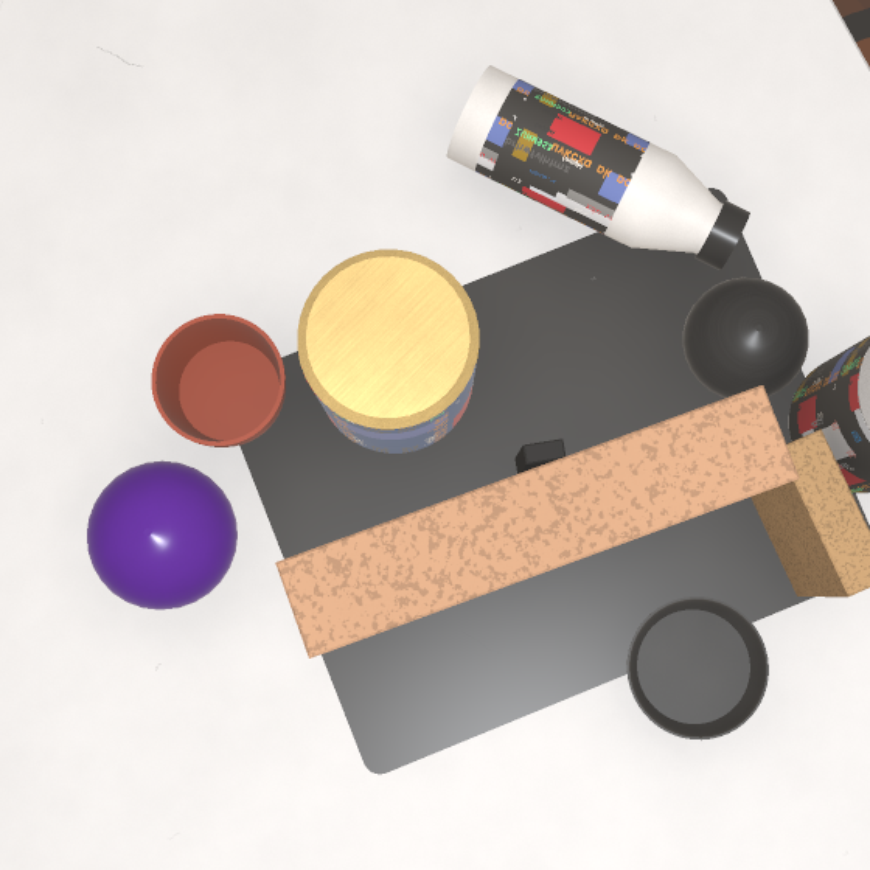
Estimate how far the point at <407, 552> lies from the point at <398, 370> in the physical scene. 13.4 cm
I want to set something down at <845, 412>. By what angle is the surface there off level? 90 degrees
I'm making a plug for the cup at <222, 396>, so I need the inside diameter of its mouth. 5.6 cm
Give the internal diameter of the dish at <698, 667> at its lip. 6.3 cm
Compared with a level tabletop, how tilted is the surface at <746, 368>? 40 degrees
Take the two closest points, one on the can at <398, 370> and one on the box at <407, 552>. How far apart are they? 3.9 cm
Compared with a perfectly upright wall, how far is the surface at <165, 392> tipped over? 6 degrees
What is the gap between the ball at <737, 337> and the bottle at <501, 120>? 0.7 cm
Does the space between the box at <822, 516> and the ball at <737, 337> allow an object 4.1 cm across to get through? No
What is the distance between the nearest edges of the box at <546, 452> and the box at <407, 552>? 0.8 cm
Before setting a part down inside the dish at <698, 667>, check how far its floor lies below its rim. 1.1 cm
